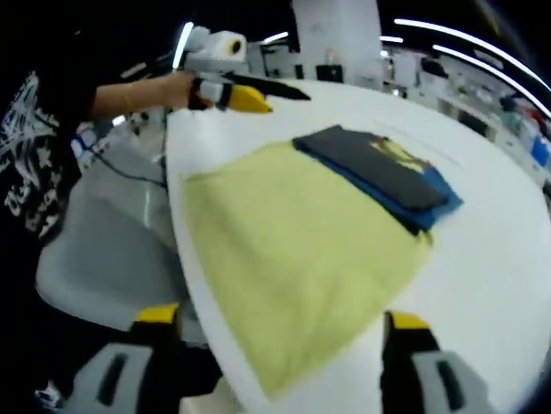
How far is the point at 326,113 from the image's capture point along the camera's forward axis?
560 millimetres

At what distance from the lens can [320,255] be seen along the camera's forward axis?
195 millimetres

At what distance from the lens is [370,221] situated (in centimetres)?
21.8

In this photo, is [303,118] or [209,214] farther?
[303,118]

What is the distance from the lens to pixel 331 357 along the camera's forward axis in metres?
0.117

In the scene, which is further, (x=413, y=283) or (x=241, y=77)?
(x=241, y=77)

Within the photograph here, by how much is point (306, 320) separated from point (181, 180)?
1.165ft

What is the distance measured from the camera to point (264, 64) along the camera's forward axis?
4.564 m

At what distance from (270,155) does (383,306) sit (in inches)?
12.82

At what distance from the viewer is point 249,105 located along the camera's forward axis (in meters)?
0.173

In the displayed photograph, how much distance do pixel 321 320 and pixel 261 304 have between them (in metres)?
0.059

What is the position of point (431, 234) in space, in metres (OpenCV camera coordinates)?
(0.192, 0.030, 0.176)

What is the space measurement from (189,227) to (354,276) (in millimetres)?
226

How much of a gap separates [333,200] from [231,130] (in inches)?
16.66

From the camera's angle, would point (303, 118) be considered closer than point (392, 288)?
No

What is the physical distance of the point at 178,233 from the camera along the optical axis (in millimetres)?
253

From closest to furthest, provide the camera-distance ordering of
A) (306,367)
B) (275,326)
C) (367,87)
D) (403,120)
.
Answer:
(306,367)
(275,326)
(403,120)
(367,87)

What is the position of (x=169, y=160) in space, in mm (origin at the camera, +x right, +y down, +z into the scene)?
(-297, -135, 471)

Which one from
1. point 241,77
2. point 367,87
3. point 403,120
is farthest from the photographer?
point 367,87

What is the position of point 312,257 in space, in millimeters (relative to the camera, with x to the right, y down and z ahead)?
(40, 53, 195)

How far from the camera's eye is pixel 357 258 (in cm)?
18.3

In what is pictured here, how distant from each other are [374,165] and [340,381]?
0.315m

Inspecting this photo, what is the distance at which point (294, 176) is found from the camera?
0.307 m
